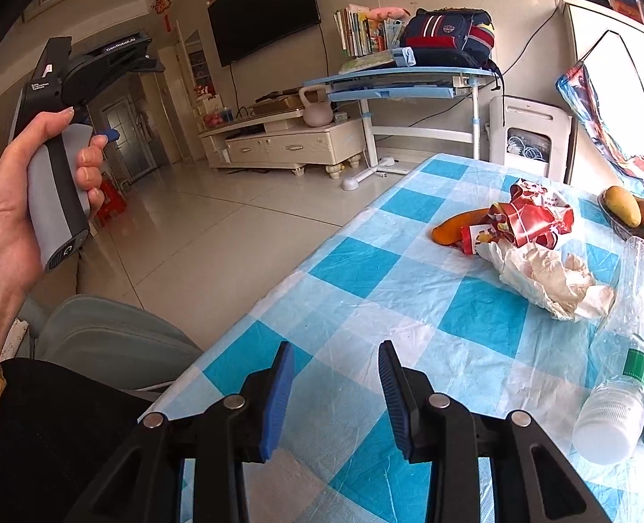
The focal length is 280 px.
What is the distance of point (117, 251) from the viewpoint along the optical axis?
62.75 inches

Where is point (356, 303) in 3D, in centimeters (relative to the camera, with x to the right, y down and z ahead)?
(2.4, 2.9, 18.9)

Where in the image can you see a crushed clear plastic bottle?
(632, 355)

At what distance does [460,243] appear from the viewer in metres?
0.21

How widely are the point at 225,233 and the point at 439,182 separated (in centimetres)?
115.5

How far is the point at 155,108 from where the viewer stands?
11.155 feet

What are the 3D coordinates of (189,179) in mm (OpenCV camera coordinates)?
(-1386, -877, 2566)

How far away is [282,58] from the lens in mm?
1594

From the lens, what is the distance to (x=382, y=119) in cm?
144.4

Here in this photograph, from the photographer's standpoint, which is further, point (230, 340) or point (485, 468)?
point (230, 340)

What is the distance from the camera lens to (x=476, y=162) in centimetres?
34.2

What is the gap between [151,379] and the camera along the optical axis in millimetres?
409

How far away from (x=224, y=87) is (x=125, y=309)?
2.51 meters

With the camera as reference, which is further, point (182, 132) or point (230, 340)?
point (182, 132)

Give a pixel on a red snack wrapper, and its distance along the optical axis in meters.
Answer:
(529,218), 0.150 meters

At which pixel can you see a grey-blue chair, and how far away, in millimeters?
(108, 335), 355 millimeters

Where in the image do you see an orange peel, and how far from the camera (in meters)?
[453,228], 0.213 meters

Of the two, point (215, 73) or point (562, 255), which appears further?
point (215, 73)

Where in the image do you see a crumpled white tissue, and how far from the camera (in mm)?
(548,276), 127 mm

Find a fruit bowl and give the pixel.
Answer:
[637,215]

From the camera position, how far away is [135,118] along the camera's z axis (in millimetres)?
3867

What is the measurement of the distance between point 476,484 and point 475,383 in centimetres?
10.0

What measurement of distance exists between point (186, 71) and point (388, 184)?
129.23 inches
